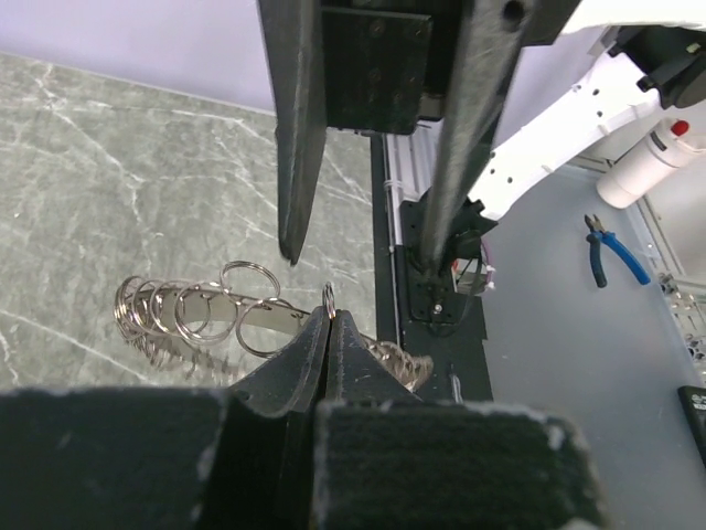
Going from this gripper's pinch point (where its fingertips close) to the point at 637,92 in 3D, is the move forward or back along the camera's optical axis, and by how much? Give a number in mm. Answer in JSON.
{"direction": "forward", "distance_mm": 249}

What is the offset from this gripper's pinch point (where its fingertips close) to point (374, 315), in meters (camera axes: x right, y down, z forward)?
(0.035, 0.044, 0.409)

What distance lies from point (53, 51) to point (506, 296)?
773 millimetres

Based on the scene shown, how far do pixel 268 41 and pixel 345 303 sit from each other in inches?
17.39

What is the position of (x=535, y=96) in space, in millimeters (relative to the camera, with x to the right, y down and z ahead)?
(317, -295, 739)

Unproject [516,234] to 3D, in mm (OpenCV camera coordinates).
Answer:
(272, -55, 710)

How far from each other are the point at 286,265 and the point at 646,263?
658mm

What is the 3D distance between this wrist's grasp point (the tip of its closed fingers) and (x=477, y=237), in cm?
39.8

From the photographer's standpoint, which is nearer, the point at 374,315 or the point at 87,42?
the point at 374,315

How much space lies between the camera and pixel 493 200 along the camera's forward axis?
481 millimetres

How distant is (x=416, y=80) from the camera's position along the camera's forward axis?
0.540 feet

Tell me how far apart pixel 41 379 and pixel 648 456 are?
0.723 meters

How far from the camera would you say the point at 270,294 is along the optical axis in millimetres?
531

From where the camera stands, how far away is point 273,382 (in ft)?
0.275

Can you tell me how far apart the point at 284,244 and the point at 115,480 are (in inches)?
4.29

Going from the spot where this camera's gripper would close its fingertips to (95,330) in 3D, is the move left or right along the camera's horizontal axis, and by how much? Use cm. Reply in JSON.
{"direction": "left", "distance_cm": 26.3}

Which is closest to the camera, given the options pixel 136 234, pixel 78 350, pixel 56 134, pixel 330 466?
pixel 330 466

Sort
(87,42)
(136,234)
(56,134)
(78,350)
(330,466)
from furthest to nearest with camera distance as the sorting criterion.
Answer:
(87,42) → (56,134) → (136,234) → (78,350) → (330,466)

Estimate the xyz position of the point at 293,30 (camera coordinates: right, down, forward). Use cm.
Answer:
(-1.7, -7.0, 12.7)

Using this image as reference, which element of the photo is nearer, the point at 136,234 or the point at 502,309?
the point at 136,234

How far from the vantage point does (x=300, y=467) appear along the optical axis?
5.4 cm

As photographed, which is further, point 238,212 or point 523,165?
point 238,212

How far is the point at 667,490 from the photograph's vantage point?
549mm

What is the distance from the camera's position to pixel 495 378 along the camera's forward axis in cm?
55.9

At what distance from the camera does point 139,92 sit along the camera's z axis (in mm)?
637

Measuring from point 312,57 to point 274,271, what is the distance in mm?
432

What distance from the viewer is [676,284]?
75.0cm
